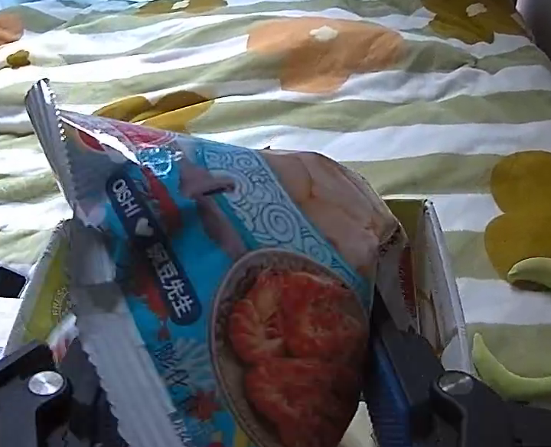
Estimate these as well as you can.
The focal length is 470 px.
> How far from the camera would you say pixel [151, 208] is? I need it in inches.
Maybe 3.4 in.
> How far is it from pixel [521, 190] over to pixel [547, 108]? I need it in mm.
Around 220 mm, point to point.
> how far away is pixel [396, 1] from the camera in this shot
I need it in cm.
Somewhere near 100.9 cm.
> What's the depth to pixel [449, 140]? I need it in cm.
Looks like 73.4 cm.
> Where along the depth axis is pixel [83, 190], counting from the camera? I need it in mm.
About 84 mm.
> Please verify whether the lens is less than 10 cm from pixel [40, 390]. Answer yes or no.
yes
